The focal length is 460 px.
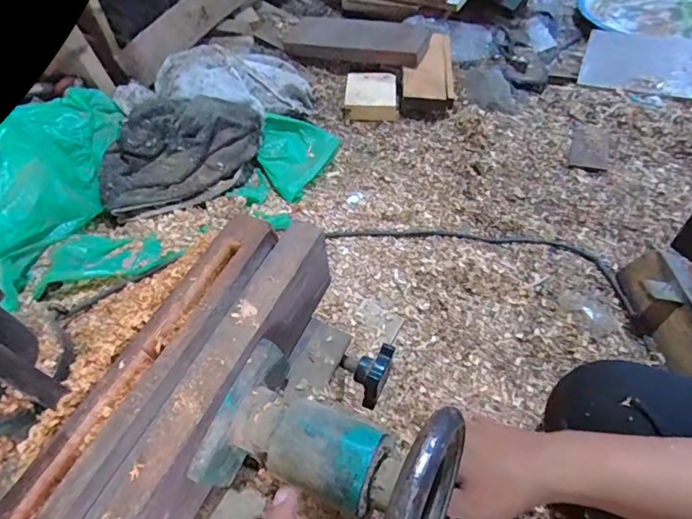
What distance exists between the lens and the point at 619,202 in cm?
76.7

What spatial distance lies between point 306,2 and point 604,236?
93.7cm

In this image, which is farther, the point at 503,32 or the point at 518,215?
the point at 503,32

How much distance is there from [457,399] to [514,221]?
0.313m

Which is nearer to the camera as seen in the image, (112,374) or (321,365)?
(112,374)

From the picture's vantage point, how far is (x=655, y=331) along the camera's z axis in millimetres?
595

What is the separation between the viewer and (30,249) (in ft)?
1.692

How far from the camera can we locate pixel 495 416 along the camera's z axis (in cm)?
54.8

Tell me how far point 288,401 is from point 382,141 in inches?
24.15

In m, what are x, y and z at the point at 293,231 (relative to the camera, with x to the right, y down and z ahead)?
(-0.044, -0.023, 0.381)

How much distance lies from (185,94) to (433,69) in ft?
1.636

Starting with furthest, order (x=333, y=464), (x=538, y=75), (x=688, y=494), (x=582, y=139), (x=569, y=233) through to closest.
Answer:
(x=538, y=75) > (x=582, y=139) > (x=569, y=233) > (x=688, y=494) > (x=333, y=464)

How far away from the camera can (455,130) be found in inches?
35.14

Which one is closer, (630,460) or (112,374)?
(112,374)

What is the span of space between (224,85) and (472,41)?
2.149 ft

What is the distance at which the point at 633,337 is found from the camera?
23.33 inches

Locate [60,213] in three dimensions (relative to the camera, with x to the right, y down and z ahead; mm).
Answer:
(-344, -56, 554)

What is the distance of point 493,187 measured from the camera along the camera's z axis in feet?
2.598

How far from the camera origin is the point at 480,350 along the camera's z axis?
590mm

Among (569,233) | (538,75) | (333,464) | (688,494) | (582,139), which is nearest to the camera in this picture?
(333,464)

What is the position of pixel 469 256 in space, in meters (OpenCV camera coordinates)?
(0.170, -0.005, 0.635)

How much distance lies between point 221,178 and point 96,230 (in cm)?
18.1

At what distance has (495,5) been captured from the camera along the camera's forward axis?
110.6 cm
